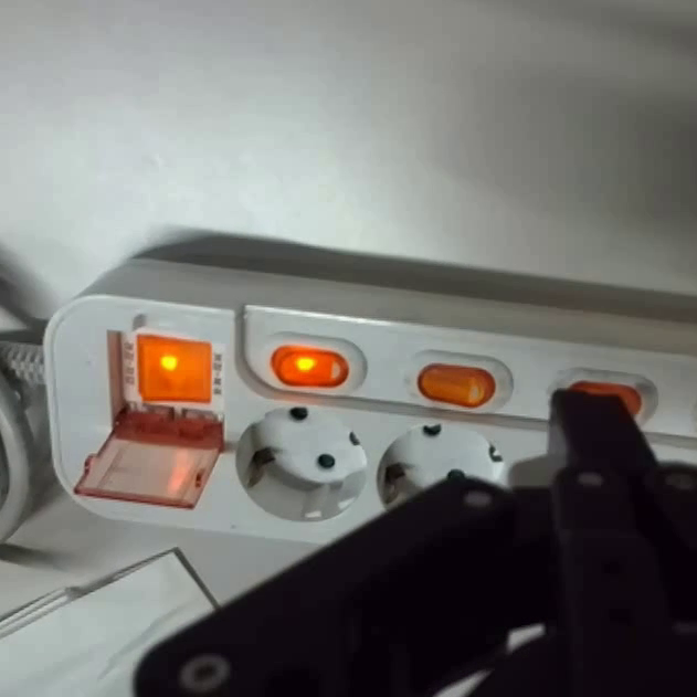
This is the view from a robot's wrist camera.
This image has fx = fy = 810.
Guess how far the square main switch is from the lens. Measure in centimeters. Measured from the camera, the square main switch is 23.5 centimetres away.
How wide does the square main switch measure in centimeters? To fit around the square main switch, the fingers should spread 2.2 centimetres.
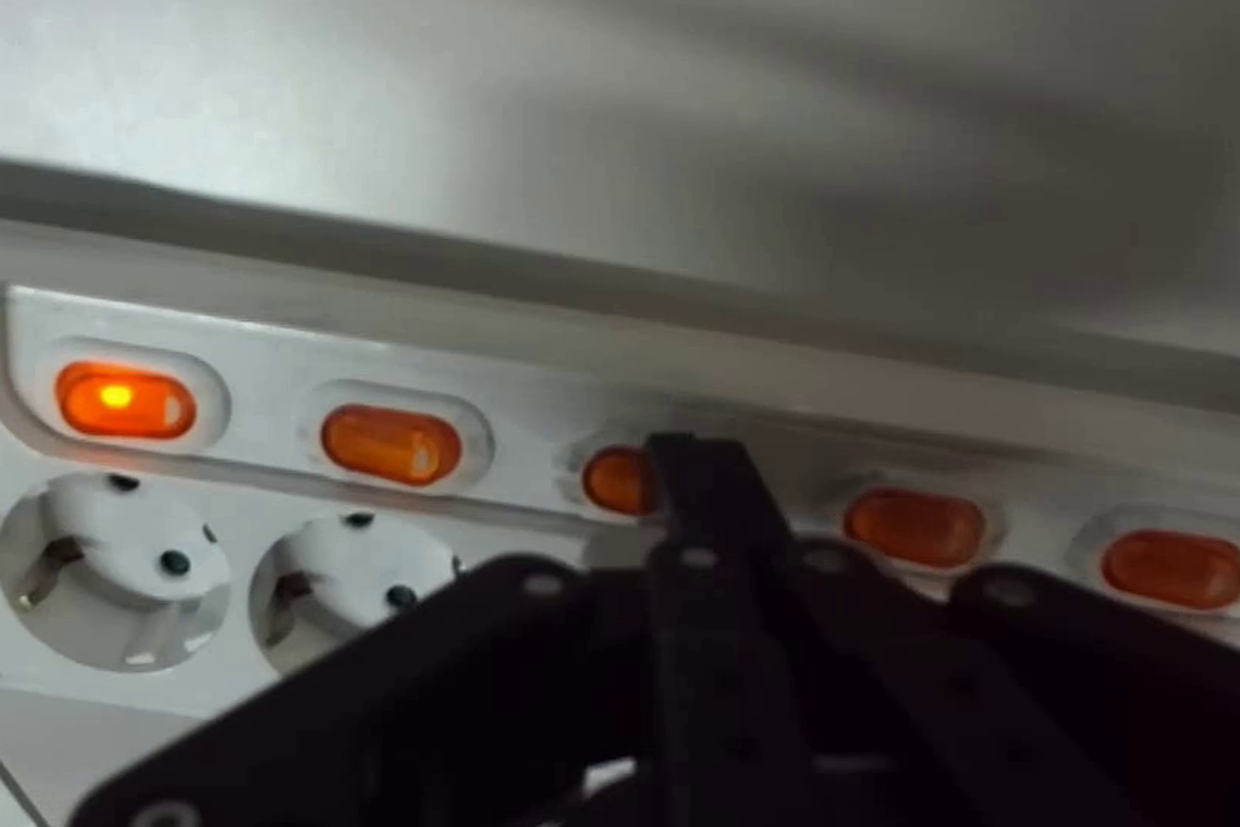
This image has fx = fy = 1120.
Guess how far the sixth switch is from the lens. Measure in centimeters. Measured from the camera, the sixth switch is 17.7 centimetres away.
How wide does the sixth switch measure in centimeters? To fit around the sixth switch, the fingers should spread 1.3 centimetres.
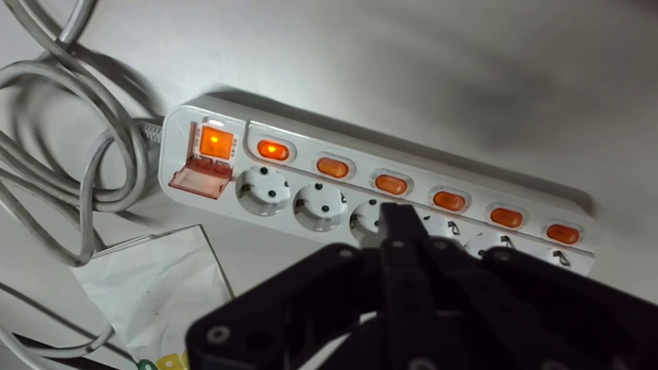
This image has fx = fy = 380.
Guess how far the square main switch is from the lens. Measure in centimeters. Measured from the camera, the square main switch is 25.9 centimetres away.
